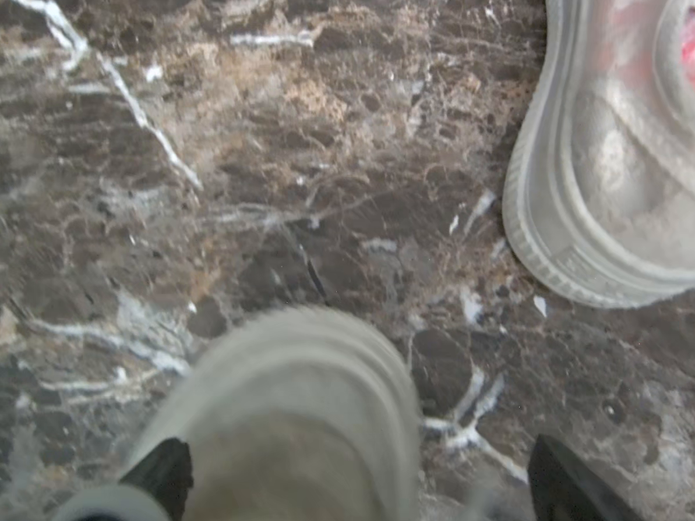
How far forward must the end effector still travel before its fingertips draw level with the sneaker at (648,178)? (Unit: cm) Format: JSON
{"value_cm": 5.0}
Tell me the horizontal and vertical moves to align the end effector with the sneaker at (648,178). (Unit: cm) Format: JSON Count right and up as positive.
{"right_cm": 8.6, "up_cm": 4.9}
